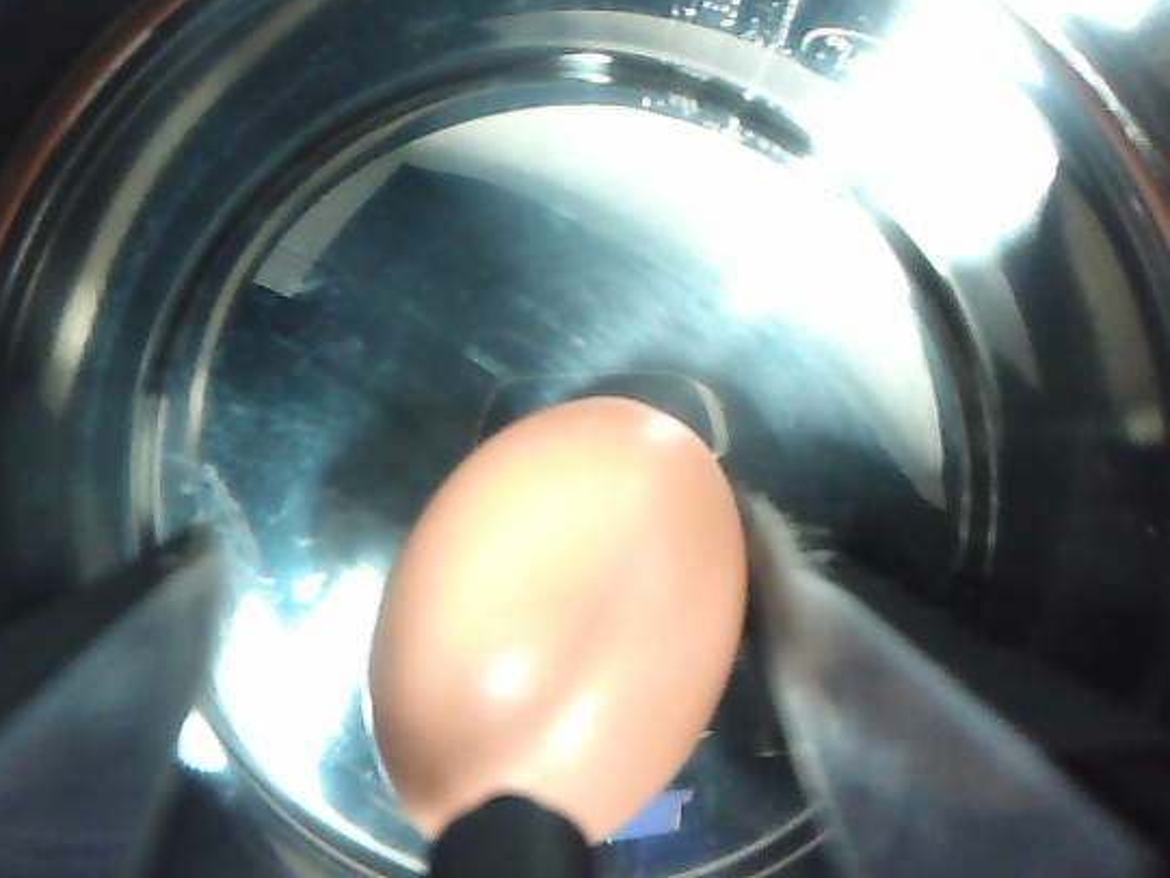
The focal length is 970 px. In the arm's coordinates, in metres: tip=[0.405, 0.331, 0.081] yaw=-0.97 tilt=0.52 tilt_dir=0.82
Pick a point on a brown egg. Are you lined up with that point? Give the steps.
Brown egg: pixel (567, 597)
Spot straight below the gripper: (494, 544)
Gap right in the image: about 0.013 m
Gap up in the image: about -0.003 m
Image right, in the arm's axes = (cos(yaw), sin(yaw)) = (cos(-0.97), sin(-0.97)) = (0.565, -0.825)
Image up, in the arm's axes = (-sin(yaw), cos(yaw)) = (0.825, 0.565)
Move = gap right * image right + gap up * image up = 0.013 * (0.565, -0.825) + (-0.003) * (0.825, 0.565) = (0.005, -0.012) m
Goal = tip + move = (0.405, 0.331) + (0.005, -0.012) = (0.410, 0.319) m
Length of the move = sqrt(0.005^2 + (-0.012)^2) = 0.013 m
Lined up (within 0.02 m)? 0.013 < 0.02, so yes
